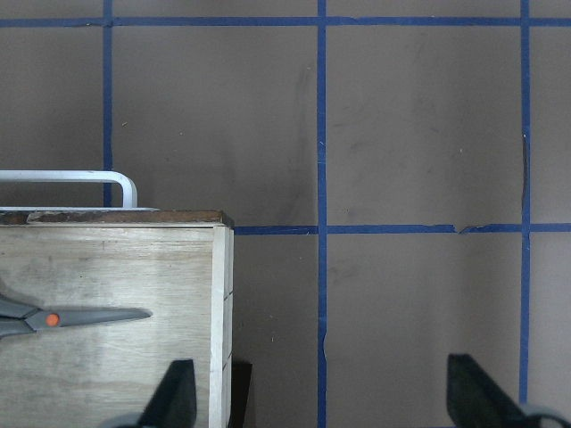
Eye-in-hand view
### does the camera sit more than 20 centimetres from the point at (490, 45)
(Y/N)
Y.

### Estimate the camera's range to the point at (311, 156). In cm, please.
47.6 centimetres.

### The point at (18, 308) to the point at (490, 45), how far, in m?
0.553 metres.

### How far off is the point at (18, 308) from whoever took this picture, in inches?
13.7 inches.

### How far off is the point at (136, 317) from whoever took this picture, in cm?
35.7 centimetres.

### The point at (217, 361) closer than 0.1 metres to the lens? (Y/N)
N.

